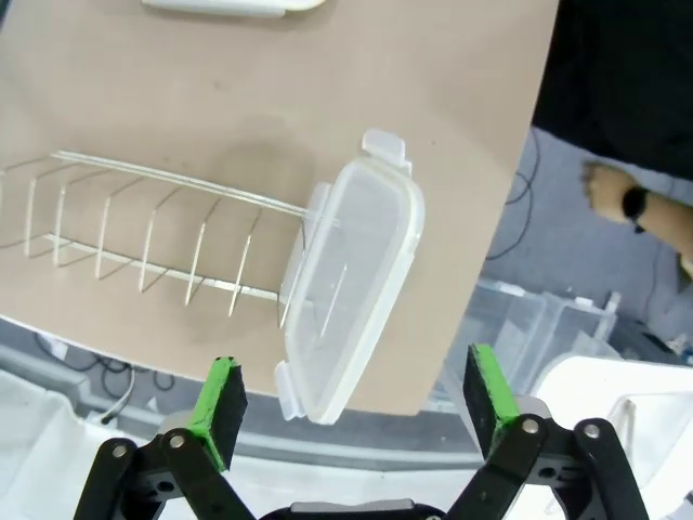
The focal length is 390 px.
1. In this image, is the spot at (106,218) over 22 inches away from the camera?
no
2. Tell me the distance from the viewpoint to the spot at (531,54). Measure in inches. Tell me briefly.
About 13.3 inches.
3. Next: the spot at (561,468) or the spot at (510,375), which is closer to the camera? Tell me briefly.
The spot at (561,468).
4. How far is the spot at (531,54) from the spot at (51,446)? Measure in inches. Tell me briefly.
About 66.5 inches.
